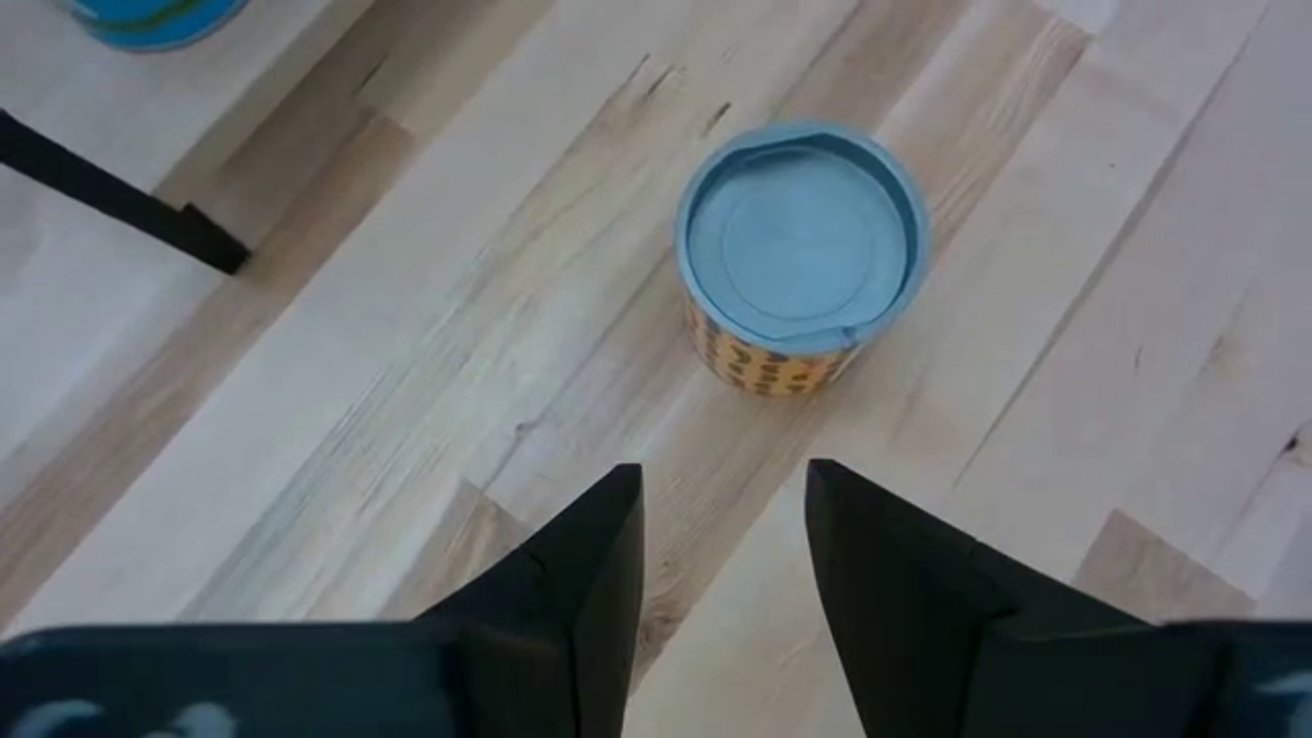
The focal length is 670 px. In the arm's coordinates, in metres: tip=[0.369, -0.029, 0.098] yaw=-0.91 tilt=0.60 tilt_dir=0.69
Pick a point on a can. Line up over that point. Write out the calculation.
Can: at (804, 222)
Where the gripper would land: (702, 519)
Gap right in the picture ≈ 0.027 m
Gap up in the picture ≈ 0.075 m
Picture right, in the arm's axes = (cos(yaw), sin(yaw)) = (cos(-0.91), sin(-0.91)) = (0.614, -0.790)
Picture up, in the arm's axes = (-sin(yaw), cos(yaw)) = (0.790, 0.614)
Move = gap right × picture right + gap up × picture up = 0.027 × (0.614, -0.790) + 0.075 × (0.790, 0.614) = (0.076, 0.025) m
New position = tip + move = (0.369, -0.029) + (0.076, 0.025) = (0.445, -0.004) m
Length of the move = √(0.076² + 0.025²) = 0.080 m
Lined up before moving (within 0.02 m)? 0.080 ≥ 0.02, so no
